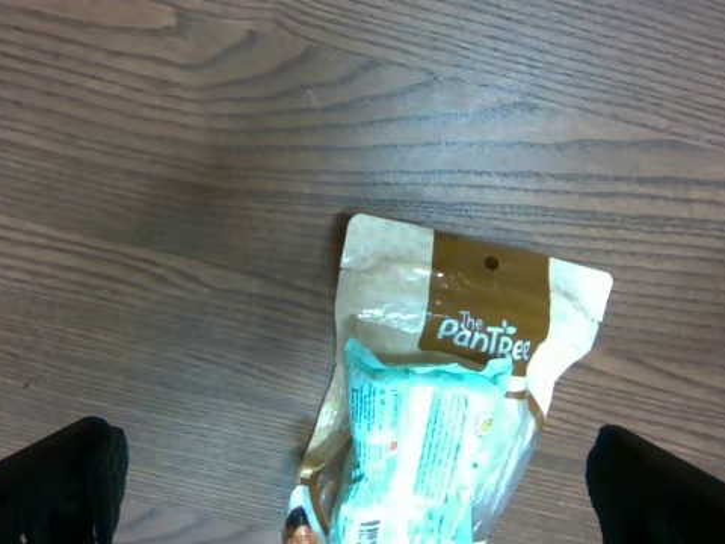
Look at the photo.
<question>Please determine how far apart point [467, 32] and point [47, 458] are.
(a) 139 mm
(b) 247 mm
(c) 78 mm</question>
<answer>b</answer>
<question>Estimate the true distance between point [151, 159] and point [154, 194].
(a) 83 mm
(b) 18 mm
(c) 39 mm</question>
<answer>b</answer>
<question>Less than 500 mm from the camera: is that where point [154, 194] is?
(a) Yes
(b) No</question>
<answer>a</answer>
